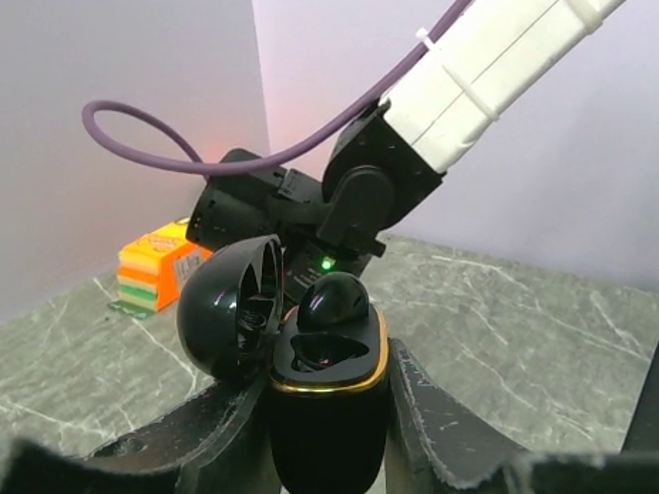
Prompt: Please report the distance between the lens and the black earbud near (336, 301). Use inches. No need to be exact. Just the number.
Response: 5

